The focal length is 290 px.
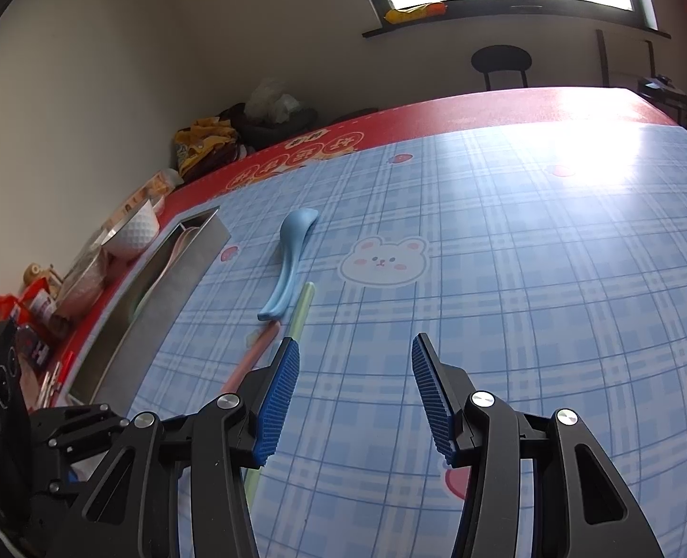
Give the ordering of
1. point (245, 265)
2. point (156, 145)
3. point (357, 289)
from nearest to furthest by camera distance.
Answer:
point (357, 289) → point (245, 265) → point (156, 145)

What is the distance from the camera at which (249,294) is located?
241mm

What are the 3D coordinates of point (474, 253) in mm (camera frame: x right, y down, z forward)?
(85, -17, 177)

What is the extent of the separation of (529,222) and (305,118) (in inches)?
42.83

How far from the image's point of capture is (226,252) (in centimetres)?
31.8

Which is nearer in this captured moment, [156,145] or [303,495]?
[303,495]

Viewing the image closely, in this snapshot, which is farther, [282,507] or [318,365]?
[318,365]

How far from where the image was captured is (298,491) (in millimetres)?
115

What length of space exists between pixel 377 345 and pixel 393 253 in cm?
7.5

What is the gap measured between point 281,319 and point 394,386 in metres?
0.099

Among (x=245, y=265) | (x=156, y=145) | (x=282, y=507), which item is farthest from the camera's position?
(x=156, y=145)

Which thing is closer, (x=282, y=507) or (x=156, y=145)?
(x=282, y=507)

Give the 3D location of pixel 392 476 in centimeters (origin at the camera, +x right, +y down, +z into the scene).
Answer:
(2.1, 8.7, 10.7)

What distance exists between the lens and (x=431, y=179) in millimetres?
260

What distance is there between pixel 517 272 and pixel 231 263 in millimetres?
263

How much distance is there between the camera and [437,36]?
80.9cm

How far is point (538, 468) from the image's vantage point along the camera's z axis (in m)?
0.055

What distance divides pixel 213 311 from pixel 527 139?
37.2cm

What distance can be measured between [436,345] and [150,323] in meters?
0.247

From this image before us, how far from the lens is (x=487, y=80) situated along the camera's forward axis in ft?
2.786

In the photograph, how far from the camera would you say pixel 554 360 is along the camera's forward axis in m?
0.110

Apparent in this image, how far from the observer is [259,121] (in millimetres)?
1015

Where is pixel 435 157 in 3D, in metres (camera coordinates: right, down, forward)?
(0.099, -0.132, 0.288)
